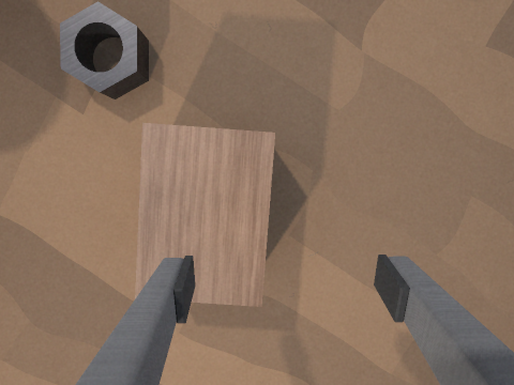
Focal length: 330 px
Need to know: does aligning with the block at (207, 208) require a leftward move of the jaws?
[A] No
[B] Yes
[B]
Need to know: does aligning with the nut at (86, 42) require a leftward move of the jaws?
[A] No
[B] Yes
[B]
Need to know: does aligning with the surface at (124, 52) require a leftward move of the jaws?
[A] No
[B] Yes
[B]
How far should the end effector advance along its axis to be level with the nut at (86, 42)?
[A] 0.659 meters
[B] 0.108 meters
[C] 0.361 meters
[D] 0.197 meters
[B]
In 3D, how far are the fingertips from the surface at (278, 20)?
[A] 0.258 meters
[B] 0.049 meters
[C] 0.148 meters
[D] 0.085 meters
[C]
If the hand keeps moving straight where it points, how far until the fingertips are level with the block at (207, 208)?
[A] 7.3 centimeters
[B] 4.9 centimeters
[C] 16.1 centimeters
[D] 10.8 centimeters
[B]
